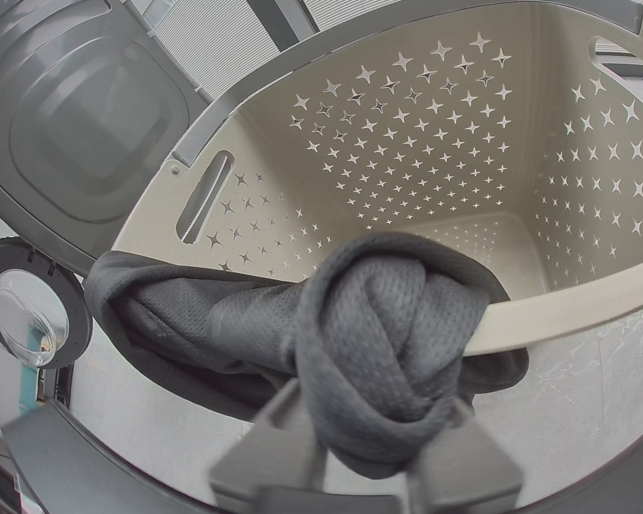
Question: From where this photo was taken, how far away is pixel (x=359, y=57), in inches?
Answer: Somewhere near 6.5in.

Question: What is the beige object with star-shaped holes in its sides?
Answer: A plastic laundry basket.

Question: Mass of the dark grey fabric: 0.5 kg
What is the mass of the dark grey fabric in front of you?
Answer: The dark grey fabric has a mass of 0.5 kg.

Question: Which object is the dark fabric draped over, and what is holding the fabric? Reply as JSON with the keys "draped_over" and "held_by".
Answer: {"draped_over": "laundry basket", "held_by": "gripper"}

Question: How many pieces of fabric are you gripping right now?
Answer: You are gripping one piece of fabric.

